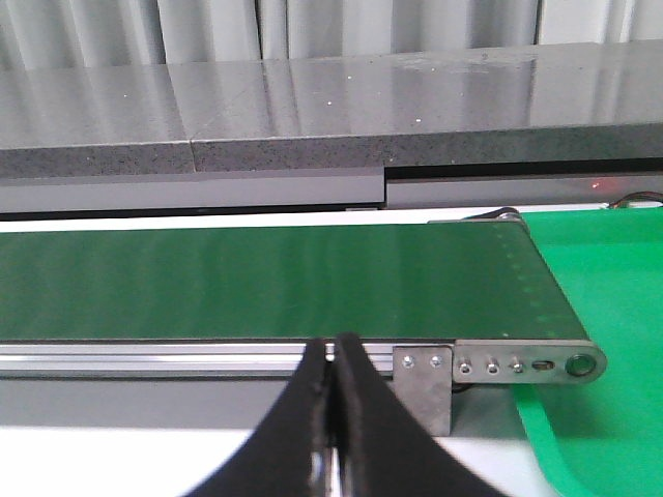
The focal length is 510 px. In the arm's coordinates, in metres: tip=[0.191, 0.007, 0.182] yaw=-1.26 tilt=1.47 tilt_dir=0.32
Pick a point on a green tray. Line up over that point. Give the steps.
Green tray: pixel (611, 312)
Spot straight below the gripper: below the image
Error right in the image ≈ 0.210 m
Error up in the image ≈ 0.255 m
Image right, in the arm's axes = (cos(yaw), sin(yaw)) = (cos(-1.26), sin(-1.26)) = (0.306, -0.952)
Image up, in the arm's axes = (-sin(yaw), cos(yaw)) = (0.952, 0.306)
Move = error right · image right + error up · image up = 0.210 · (0.306, -0.952) + 0.255 · (0.952, 0.306) = (0.307, -0.122) m
New position = tip + move = (0.191, 0.007) + (0.307, -0.122) = (0.498, -0.115) m
Length of the move = √(0.307² + (-0.122)²) = 0.330 m
Lined up already (within 0.02 m)? 0.330 ≥ 0.02, so no
